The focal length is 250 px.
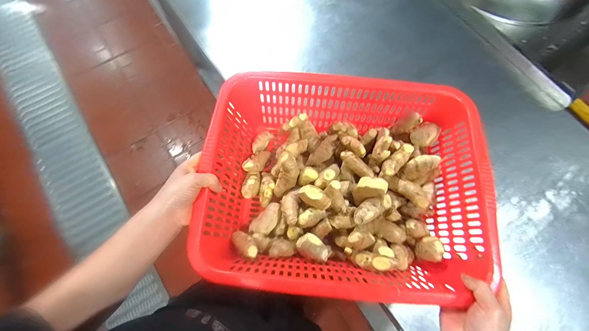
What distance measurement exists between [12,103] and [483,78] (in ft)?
7.571

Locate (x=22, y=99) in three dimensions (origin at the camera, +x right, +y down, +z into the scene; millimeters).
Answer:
(-1589, -385, 1473)

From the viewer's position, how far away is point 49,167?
4.407ft

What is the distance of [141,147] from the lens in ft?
4.679

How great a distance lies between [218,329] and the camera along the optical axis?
0.817 feet

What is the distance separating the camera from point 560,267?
0.463 metres

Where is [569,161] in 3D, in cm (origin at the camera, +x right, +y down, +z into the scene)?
(57.4, -0.8, 52.6)

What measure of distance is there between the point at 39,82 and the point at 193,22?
1.490m

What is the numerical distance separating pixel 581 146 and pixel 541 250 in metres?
0.257

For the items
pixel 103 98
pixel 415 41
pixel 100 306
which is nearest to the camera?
pixel 100 306

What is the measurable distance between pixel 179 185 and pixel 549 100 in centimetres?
78.7

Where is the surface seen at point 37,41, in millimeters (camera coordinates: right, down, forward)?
(-1670, -805, 1634)

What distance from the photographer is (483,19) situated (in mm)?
641

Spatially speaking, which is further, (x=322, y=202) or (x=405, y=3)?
(x=405, y=3)

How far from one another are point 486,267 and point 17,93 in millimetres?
2266

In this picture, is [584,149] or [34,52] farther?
[34,52]

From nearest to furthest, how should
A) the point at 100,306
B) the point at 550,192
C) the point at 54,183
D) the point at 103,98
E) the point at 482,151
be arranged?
the point at 100,306 < the point at 482,151 < the point at 550,192 < the point at 54,183 < the point at 103,98

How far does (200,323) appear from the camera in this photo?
24.4cm

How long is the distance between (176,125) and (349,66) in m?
1.188

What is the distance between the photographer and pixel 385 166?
1.407 feet

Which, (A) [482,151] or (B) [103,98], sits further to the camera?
(B) [103,98]

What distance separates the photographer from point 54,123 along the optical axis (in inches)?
58.15

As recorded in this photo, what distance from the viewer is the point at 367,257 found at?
38.5 cm
